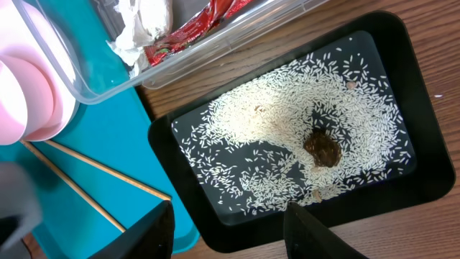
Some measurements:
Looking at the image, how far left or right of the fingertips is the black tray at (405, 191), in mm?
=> Right 193 millimetres
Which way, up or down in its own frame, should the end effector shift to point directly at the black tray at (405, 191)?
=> Down
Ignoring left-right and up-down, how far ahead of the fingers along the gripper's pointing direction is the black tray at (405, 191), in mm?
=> Approximately 131 millimetres
